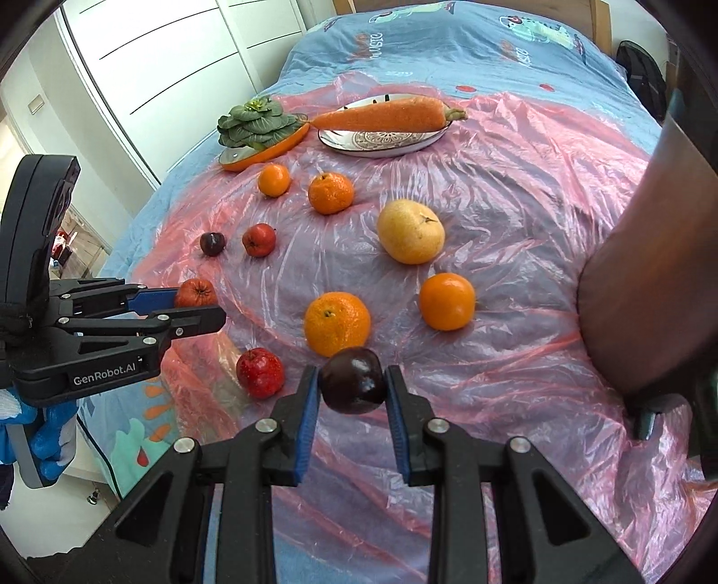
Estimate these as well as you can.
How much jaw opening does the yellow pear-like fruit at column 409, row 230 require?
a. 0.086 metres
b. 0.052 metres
b.
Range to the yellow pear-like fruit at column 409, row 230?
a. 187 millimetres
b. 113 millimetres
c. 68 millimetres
a.
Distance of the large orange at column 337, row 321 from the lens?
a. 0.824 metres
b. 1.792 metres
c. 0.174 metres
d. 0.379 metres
c.
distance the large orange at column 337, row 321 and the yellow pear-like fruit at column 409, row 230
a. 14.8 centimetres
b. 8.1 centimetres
b.
